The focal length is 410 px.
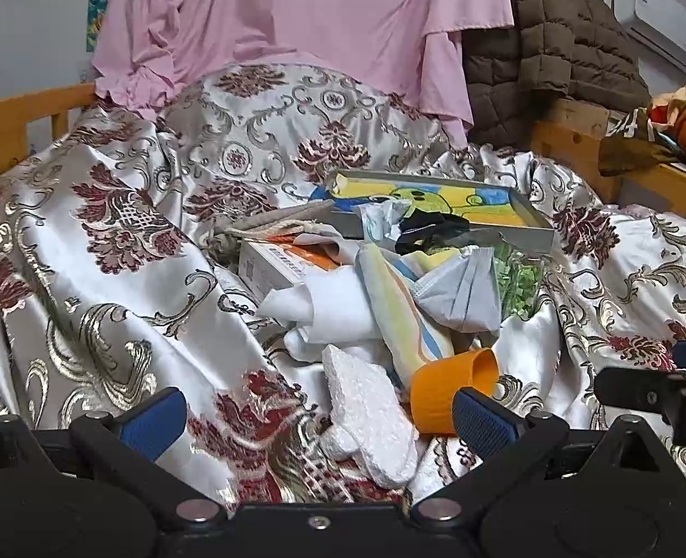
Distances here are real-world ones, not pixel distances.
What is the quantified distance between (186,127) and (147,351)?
67.2cm

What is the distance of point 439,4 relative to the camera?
3.001ft

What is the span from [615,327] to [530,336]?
0.529 feet

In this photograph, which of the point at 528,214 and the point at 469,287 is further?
the point at 528,214

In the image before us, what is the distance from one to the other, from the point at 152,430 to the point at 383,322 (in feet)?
0.650

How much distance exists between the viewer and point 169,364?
225 mm

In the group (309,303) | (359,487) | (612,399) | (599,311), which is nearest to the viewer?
(612,399)

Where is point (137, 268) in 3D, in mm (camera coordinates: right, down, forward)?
(-182, -10, 335)

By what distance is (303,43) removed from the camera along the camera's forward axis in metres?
1.099

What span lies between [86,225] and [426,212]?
36.9 cm

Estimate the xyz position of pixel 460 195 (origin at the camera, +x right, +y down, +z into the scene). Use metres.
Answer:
(0.222, -0.158, 0.750)

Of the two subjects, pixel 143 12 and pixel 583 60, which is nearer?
pixel 583 60

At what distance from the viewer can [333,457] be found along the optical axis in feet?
0.648

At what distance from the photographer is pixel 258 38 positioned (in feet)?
3.595

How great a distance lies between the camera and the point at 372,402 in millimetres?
242

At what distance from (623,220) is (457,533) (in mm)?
630

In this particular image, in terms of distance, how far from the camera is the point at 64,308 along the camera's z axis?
242mm

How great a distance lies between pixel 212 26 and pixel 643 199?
1222 mm

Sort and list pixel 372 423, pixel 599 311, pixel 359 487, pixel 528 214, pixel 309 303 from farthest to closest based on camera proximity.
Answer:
pixel 528 214 → pixel 599 311 → pixel 309 303 → pixel 372 423 → pixel 359 487

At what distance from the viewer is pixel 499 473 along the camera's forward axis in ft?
0.226

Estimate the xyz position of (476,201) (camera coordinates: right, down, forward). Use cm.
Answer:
(24.9, -14.4, 73.6)

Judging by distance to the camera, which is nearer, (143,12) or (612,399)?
(612,399)

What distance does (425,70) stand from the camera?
0.971m
